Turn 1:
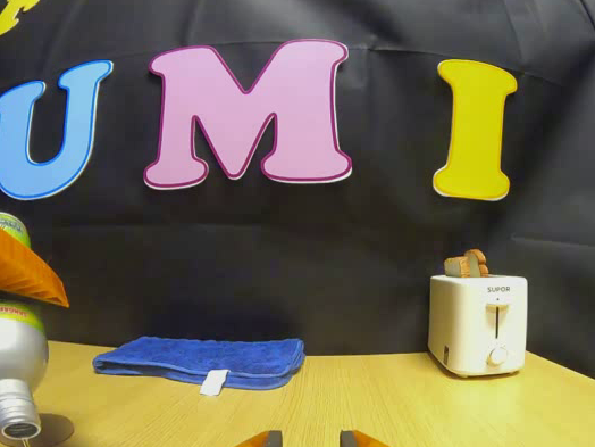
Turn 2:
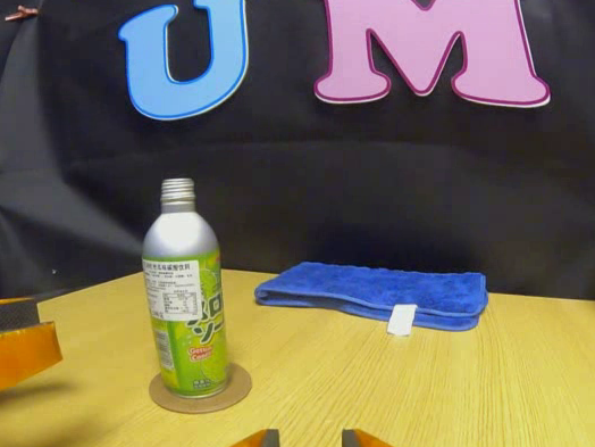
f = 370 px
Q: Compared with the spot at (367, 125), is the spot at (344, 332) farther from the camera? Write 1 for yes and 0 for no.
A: 0
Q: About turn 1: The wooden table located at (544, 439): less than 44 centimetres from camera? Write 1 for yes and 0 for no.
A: 1
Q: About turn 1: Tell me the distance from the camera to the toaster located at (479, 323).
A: The depth is 45.7 centimetres.
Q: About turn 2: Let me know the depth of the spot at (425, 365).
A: About 33.7 centimetres from the camera.
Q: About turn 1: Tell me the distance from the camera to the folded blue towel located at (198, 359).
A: Depth: 57.0 centimetres.
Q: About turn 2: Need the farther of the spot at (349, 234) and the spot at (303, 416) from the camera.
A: It would be the spot at (349, 234).
